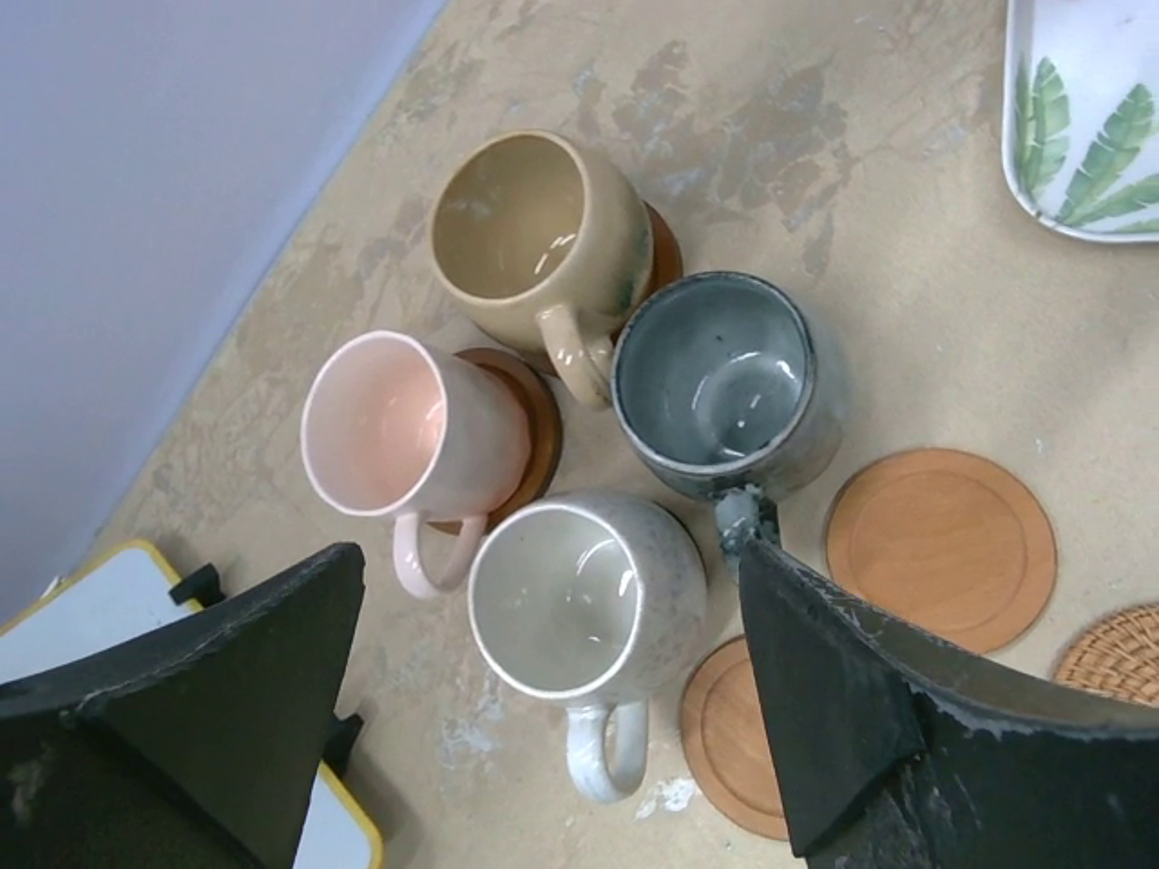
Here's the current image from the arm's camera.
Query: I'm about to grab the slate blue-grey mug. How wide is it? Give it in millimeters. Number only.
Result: 81
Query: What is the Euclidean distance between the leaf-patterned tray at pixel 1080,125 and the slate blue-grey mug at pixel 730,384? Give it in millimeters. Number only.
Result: 188
